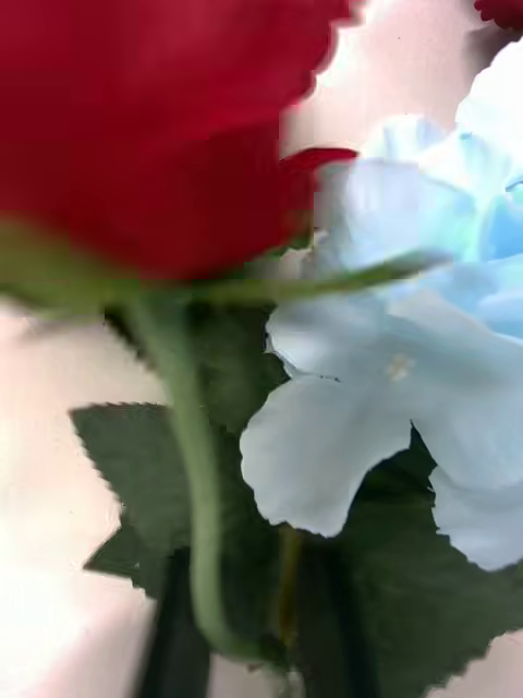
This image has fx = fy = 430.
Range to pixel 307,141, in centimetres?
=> Roughly 11.5 centimetres from the viewpoint.
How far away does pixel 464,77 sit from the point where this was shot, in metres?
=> Roughly 0.124 metres from the viewpoint.
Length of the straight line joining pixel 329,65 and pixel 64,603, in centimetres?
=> ~15.7 centimetres
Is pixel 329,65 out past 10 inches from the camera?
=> No.
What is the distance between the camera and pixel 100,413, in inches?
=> Close to 4.2 inches.
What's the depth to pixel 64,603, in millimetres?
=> It's about 106 millimetres away.
